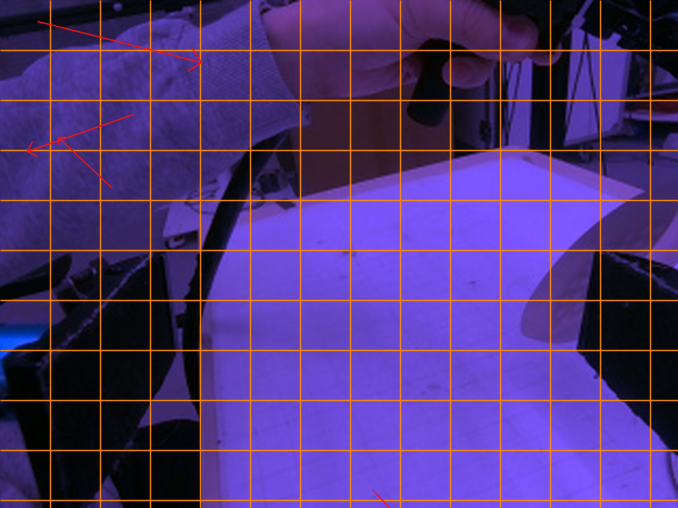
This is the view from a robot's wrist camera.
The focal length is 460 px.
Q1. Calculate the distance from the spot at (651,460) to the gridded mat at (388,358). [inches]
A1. about 7.1 in

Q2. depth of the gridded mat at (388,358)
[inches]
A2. about 14.9 in

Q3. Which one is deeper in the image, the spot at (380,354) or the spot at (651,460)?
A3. the spot at (380,354)

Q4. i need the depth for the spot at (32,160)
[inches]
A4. about 9.6 in

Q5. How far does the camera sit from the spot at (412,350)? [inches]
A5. about 15.1 in

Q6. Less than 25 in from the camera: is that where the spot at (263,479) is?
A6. yep

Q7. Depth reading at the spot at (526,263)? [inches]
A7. about 18.6 in

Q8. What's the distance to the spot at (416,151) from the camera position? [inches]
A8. about 88.4 in

